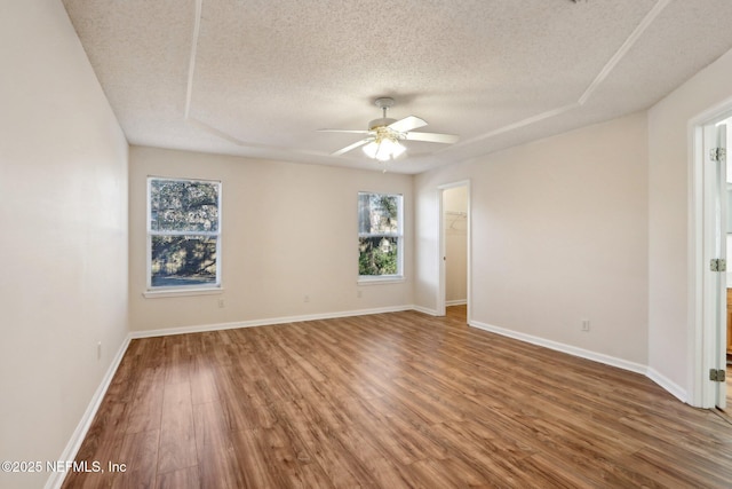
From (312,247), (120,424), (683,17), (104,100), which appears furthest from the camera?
(312,247)

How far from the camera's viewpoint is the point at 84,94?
7.91 ft

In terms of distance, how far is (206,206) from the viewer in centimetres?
515

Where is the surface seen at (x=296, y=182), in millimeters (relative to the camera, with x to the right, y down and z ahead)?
(-1099, -981, 5684)

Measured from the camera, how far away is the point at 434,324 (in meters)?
5.49

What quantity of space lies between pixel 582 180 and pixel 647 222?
0.79 m

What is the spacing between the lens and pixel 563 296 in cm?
412

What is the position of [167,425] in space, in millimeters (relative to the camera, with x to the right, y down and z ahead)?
(-1356, 1235, 2445)

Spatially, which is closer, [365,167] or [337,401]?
[337,401]

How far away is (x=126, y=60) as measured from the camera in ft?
8.31

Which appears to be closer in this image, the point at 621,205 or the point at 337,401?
the point at 337,401

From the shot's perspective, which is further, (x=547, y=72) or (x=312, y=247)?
(x=312, y=247)

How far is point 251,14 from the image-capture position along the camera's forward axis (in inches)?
80.0

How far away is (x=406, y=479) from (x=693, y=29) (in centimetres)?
307

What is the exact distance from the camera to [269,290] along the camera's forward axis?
18.0 ft

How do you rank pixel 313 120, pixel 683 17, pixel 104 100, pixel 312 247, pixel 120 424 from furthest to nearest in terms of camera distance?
pixel 312 247 → pixel 313 120 → pixel 104 100 → pixel 120 424 → pixel 683 17

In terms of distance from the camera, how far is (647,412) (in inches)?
103

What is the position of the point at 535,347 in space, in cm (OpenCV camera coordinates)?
(203, 123, 427)

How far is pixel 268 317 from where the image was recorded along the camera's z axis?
17.9 feet

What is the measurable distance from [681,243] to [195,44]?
393 cm

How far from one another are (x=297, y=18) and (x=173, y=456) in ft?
8.66

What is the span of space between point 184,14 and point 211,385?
2.79 m

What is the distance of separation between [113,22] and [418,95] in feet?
7.21
